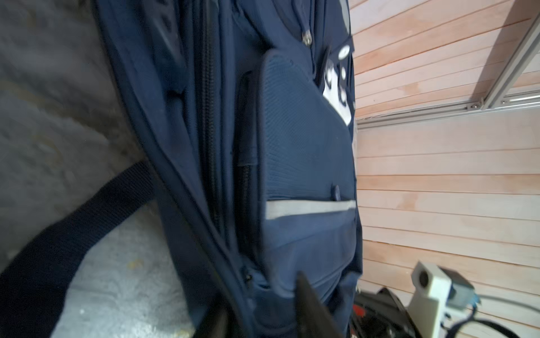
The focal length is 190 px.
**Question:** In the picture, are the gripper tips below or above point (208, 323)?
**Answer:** above

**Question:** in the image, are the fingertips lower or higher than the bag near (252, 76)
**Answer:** lower

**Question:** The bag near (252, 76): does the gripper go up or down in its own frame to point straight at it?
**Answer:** up

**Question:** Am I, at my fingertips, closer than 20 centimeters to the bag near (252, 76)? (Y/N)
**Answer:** Y

